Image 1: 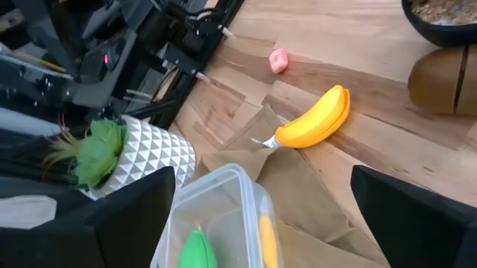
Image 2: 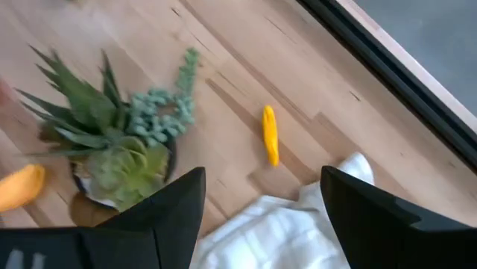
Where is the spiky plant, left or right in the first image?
left
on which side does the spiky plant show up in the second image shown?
left
